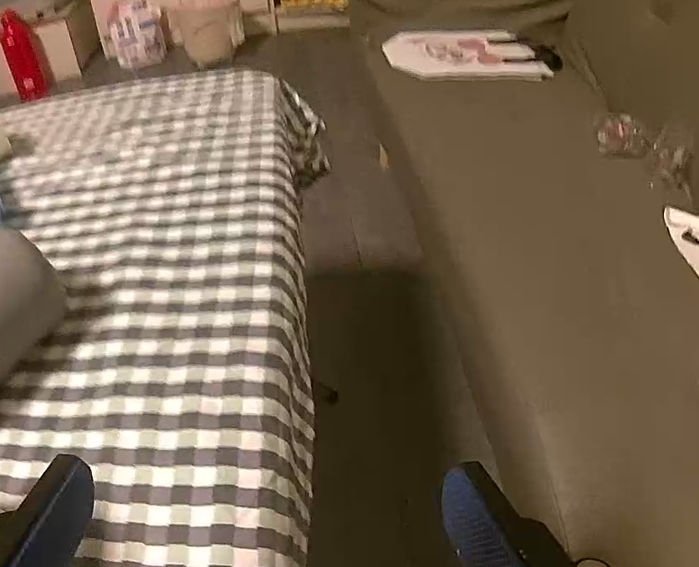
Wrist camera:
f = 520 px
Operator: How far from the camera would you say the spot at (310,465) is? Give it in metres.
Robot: I'd say 0.268 metres.
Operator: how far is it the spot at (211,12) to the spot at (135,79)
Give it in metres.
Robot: Close to 0.379 metres.
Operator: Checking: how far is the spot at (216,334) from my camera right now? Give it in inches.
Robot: 10.7 inches.
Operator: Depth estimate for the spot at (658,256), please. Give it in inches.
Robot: Close to 24.8 inches.
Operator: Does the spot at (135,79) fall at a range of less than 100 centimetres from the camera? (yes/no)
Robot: no
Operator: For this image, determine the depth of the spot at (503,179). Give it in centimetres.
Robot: Roughly 73.0 centimetres from the viewpoint.
